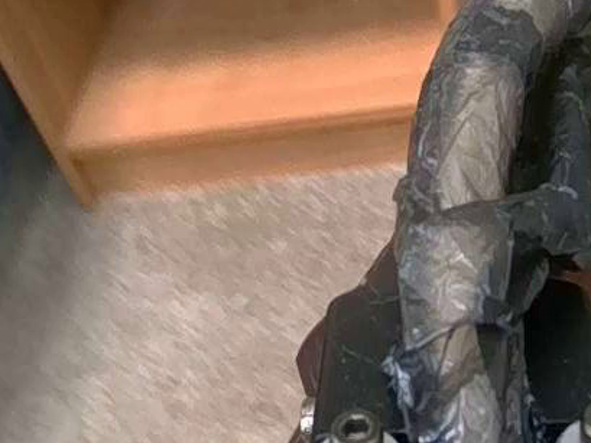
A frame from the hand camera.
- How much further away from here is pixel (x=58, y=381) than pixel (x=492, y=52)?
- 0.538 metres
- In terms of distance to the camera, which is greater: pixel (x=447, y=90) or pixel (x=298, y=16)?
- pixel (x=298, y=16)
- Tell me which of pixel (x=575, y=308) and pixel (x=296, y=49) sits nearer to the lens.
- pixel (x=575, y=308)
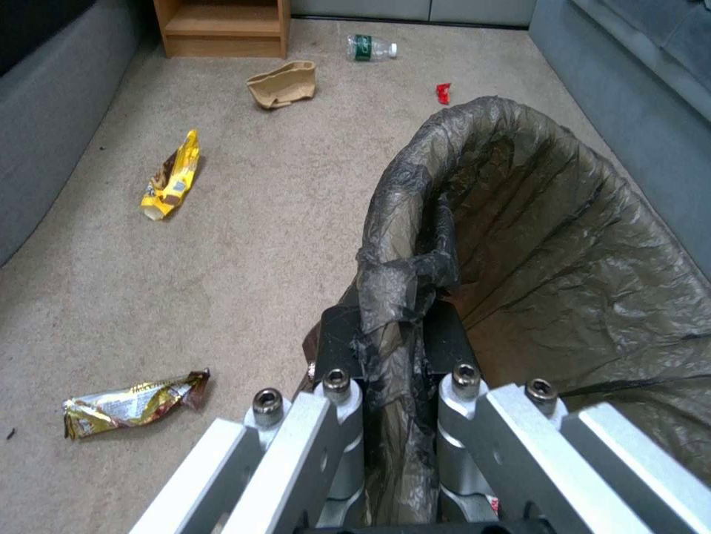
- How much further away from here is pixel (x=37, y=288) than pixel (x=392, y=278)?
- 0.543 metres
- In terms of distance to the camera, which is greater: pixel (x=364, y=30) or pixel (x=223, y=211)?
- pixel (x=364, y=30)
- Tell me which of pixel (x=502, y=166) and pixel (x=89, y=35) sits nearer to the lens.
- pixel (x=502, y=166)
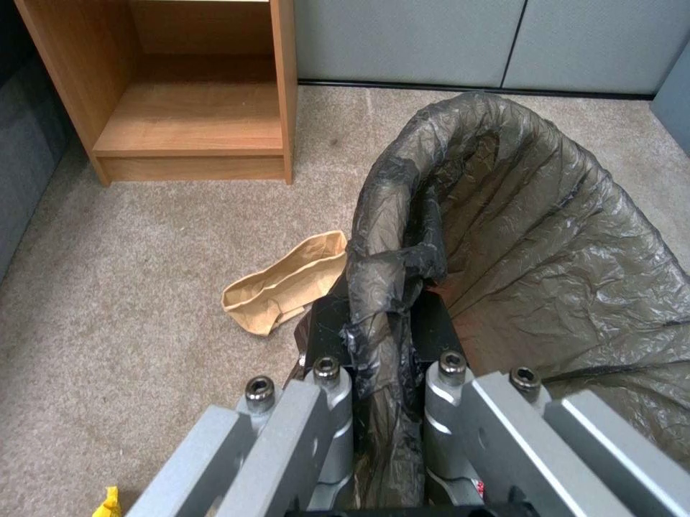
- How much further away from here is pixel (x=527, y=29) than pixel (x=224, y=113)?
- 0.119 metres
